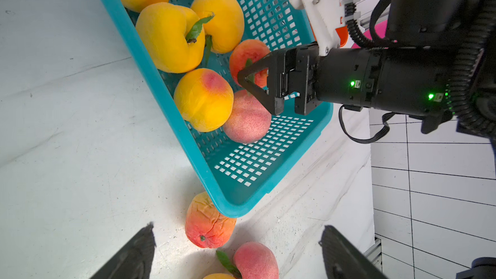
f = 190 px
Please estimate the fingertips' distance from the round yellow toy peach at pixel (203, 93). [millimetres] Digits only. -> 161
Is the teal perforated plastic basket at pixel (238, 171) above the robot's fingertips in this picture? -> yes
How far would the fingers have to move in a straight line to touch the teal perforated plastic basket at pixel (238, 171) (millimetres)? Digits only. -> 164
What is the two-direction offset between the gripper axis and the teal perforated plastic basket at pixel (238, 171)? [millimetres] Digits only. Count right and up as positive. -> [10, -80]
